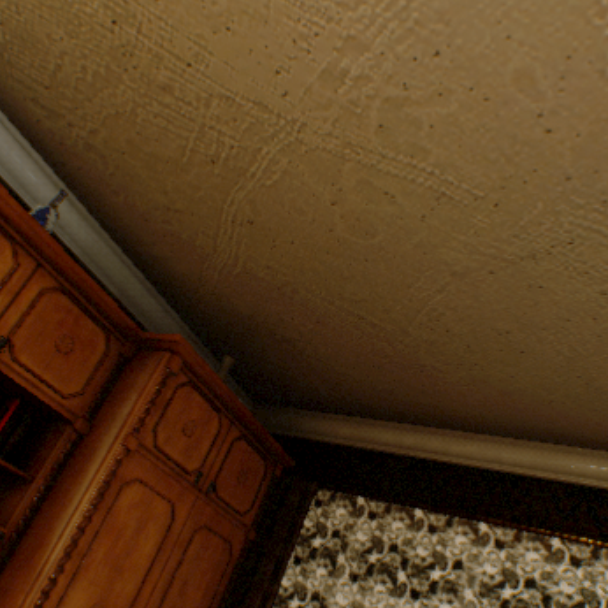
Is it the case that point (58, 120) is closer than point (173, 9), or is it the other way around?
point (173, 9)

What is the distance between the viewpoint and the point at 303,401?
14.9 feet

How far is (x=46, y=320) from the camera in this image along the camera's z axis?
2.65 meters

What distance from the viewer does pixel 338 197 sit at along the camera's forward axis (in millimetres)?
2662

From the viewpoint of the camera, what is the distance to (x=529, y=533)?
344 centimetres

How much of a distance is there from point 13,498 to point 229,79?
2.10m

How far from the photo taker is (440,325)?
312 centimetres

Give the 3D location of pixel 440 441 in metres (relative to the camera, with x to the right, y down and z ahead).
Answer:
(1.01, 1.04, 4.04)

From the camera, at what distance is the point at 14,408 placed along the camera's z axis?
259 centimetres

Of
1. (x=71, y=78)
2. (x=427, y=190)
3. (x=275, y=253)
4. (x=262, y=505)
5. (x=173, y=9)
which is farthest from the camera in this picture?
(x=262, y=505)

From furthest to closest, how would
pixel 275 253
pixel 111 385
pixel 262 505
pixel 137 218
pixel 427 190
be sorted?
pixel 262 505 → pixel 137 218 → pixel 275 253 → pixel 111 385 → pixel 427 190

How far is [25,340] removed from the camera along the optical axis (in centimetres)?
255

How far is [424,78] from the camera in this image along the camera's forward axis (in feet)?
6.81

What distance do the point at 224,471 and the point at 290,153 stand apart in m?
1.88

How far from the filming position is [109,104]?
108 inches

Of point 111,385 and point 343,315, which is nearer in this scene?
point 111,385

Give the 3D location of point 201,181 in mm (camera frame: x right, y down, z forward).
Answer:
(-508, -584, 2927)

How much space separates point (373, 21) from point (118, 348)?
6.41 ft

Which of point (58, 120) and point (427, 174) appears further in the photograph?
point (58, 120)

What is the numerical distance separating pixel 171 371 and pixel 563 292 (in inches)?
77.1

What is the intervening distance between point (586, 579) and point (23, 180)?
4.05 meters

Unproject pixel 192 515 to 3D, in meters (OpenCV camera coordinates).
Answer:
(-0.64, 1.22, 3.09)

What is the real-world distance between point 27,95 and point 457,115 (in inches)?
81.4
